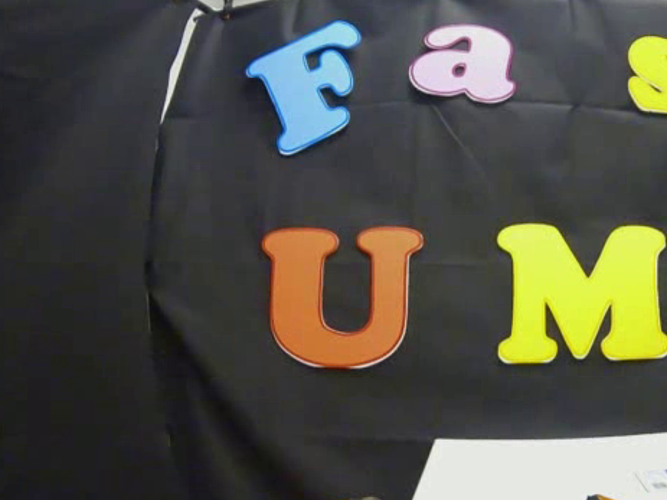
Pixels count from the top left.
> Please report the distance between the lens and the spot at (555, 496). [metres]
0.357
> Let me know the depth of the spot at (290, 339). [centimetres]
83.1
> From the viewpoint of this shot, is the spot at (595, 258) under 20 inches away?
no
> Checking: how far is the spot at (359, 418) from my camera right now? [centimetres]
77.2
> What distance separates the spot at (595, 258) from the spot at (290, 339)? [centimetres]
58.5
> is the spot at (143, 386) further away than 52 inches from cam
no
